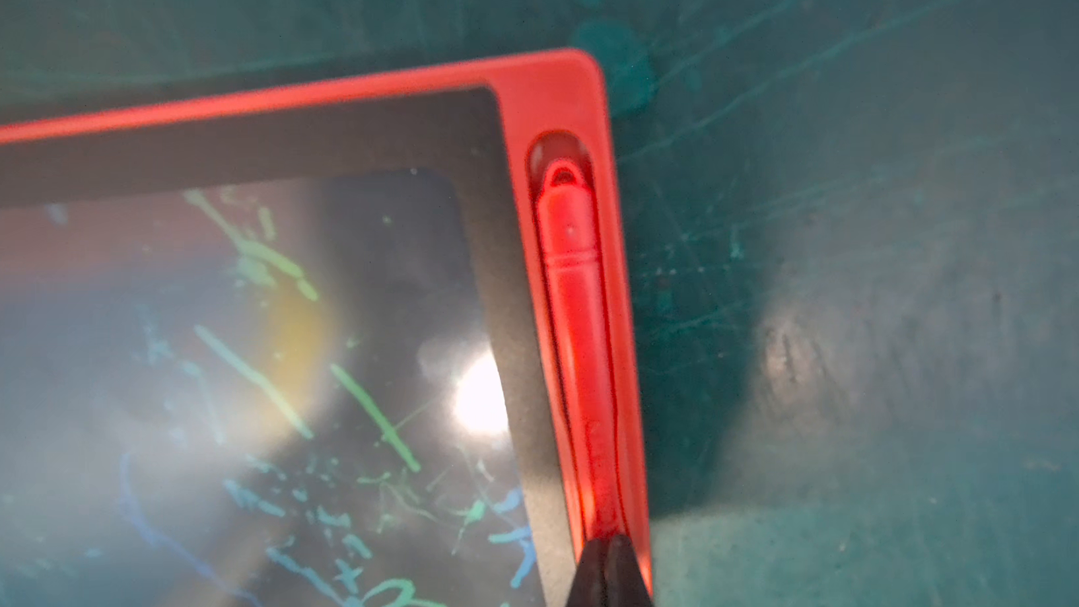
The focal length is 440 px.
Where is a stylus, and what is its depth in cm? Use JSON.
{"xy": [567, 204], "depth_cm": 6.8}
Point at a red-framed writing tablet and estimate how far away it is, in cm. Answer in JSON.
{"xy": [303, 458], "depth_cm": 9.5}
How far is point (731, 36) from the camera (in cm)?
6.1
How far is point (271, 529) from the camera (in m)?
0.104
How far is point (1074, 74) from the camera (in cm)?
6.0
